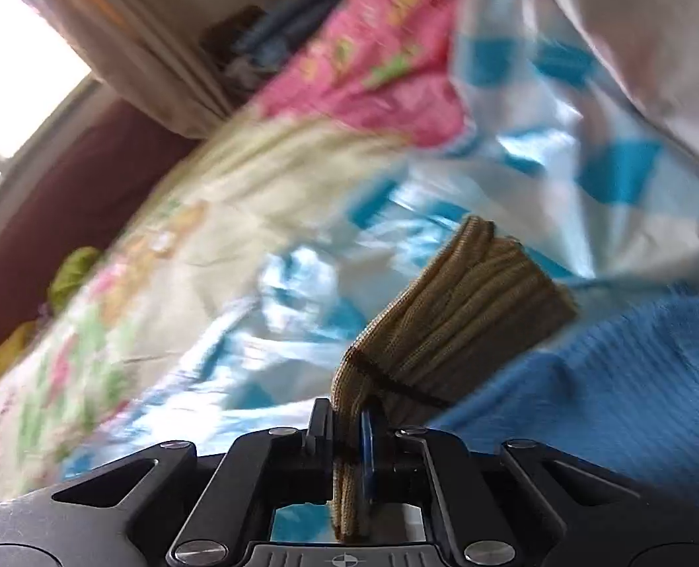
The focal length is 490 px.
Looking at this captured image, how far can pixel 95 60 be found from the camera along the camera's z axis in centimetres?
164.5

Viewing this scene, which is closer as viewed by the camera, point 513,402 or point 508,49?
point 513,402

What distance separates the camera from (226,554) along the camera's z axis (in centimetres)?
5.6

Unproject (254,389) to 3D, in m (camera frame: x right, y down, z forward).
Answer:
(-0.076, 0.085, 0.384)

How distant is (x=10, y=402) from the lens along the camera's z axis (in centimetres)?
88.6

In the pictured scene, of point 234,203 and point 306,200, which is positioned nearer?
point 306,200

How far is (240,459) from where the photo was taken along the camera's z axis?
8.3 centimetres

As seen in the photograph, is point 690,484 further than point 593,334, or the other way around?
point 593,334

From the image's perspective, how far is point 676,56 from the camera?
0.920ft

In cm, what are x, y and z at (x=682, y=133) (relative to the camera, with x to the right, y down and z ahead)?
(21.5, -9.8, 25.5)

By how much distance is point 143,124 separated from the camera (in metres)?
1.827

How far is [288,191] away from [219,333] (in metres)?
0.211

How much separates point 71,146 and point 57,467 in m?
1.804

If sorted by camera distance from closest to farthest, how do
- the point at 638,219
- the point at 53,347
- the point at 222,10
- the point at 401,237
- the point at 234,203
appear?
the point at 638,219 < the point at 401,237 < the point at 234,203 < the point at 53,347 < the point at 222,10

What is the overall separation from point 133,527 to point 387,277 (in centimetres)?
32.4

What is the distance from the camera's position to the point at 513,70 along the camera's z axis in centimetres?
42.7

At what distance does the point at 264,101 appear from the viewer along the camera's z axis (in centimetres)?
102.8

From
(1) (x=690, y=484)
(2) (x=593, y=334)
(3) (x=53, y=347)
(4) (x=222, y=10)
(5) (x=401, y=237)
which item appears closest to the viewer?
(1) (x=690, y=484)

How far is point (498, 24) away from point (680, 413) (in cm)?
42.5

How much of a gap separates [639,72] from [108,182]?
6.493 ft

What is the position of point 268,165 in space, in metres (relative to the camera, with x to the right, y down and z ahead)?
(-0.122, -0.179, 0.728)

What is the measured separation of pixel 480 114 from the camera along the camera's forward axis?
451 mm

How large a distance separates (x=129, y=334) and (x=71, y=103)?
5.740ft
